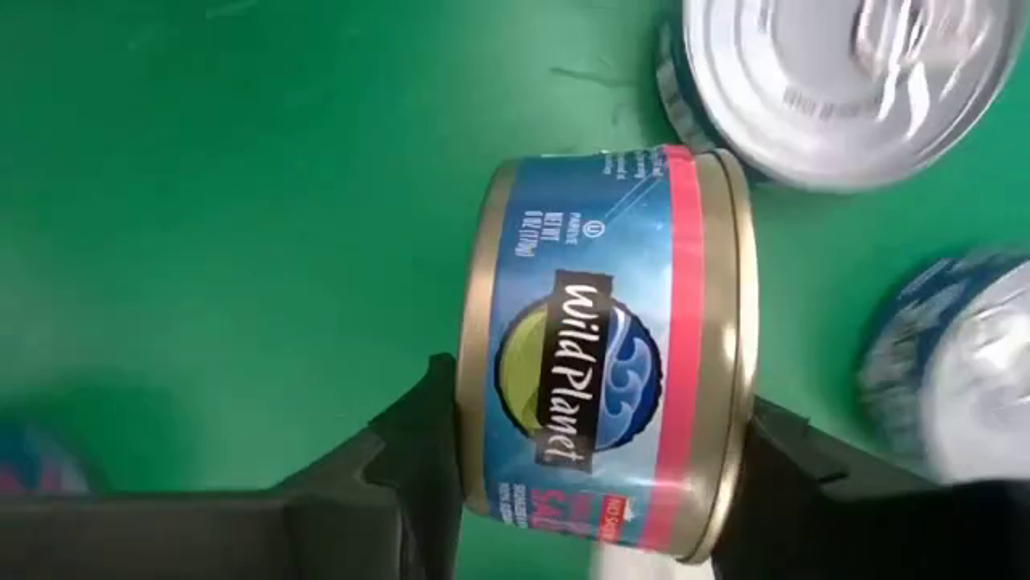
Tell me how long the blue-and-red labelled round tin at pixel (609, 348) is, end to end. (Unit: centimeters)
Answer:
6.7 centimeters
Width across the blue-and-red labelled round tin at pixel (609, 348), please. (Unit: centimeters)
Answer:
4.5 centimeters
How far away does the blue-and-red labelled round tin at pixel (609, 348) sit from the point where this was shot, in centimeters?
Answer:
7.8 centimeters
